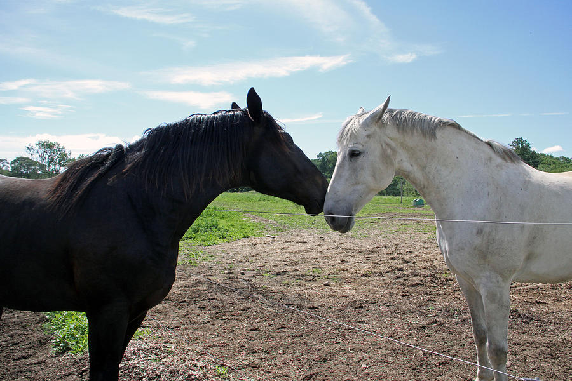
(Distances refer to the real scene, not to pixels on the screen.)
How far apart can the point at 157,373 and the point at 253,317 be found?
1753 mm

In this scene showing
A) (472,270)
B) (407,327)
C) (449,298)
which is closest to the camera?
(472,270)

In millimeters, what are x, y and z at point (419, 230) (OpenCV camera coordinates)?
(4777, 1418, 12234)

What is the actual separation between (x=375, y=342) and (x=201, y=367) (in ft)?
6.13

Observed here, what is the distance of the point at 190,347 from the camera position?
3.60m

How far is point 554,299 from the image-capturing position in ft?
16.6

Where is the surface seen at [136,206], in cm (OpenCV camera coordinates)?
(-86, 9, 198)

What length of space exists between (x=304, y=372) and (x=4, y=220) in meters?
2.65

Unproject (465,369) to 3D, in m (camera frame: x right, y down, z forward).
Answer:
(1.70, 1.70, 3.25)

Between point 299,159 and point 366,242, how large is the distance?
8.13 metres

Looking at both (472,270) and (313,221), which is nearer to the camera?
(472,270)

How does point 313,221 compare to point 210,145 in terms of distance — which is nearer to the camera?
point 210,145

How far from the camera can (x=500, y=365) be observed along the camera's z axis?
244cm

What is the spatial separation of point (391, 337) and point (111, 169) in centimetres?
344

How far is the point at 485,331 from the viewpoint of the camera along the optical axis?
291 centimetres

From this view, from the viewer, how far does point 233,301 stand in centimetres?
518

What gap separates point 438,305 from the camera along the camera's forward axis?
4879 mm

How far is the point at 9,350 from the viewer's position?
11.4ft

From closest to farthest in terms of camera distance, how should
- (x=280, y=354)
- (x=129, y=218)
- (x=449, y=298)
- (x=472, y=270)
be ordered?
(x=129, y=218) < (x=472, y=270) < (x=280, y=354) < (x=449, y=298)

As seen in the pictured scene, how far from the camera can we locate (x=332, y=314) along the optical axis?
4.64 meters

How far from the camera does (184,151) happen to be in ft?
6.84

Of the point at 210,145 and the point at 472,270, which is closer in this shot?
the point at 210,145

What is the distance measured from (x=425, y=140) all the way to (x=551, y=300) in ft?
13.7
